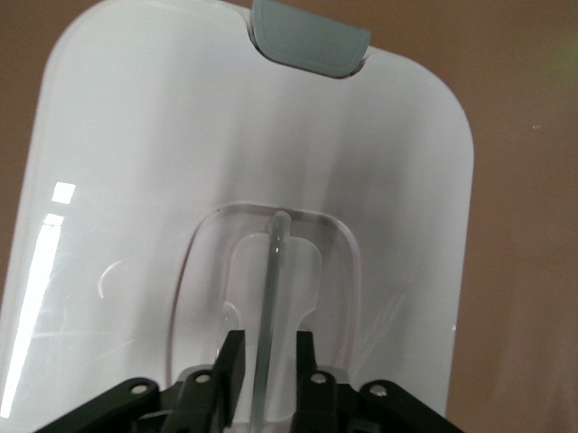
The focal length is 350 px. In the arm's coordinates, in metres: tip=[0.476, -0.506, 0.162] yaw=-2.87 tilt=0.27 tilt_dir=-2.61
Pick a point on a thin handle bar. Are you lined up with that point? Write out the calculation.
Thin handle bar: at (275, 262)
Spot straight below the gripper: (260, 334)
Error right in the picture ≈ 0.011 m
Error up in the picture ≈ 0.037 m
Picture right, in the arm's axes = (cos(yaw), sin(yaw)) = (cos(-2.87), sin(-2.87)) = (-0.963, -0.268)
Picture up, in the arm's axes = (-sin(yaw), cos(yaw)) = (0.268, -0.963)
Move = error right × picture right + error up × picture up = 0.011 × (-0.963, -0.268) + 0.037 × (0.268, -0.963) = (-0.001, -0.039) m
New position = tip + move = (0.476, -0.506) + (-0.001, -0.039) = (0.475, -0.545) m
Length of the move = √((-0.001)² + (-0.039)²) = 0.039 m
Lined up (within 0.02 m)? 0.039 ≥ 0.02, so no
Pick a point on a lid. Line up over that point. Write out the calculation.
Lid: at (163, 135)
Spot straight below the gripper: (260, 334)
Error right in the picture ≈ -0.050 m
Error up in the picture ≈ 0.111 m
Picture right, in the arm's axes = (cos(yaw), sin(yaw)) = (cos(-2.87), sin(-2.87)) = (-0.963, -0.268)
Picture up, in the arm's axes = (-sin(yaw), cos(yaw)) = (0.268, -0.963)
Move = error right × picture right + error up × picture up = -0.050 × (-0.963, -0.268) + 0.111 × (0.268, -0.963) = (0.078, -0.093) m
New position = tip + move = (0.476, -0.506) + (0.078, -0.093) = (0.554, -0.599) m
Length of the move = √(0.078² + (-0.093)²) = 0.121 m
Lined up already (within 0.02 m)? 0.121 ≥ 0.02, so no
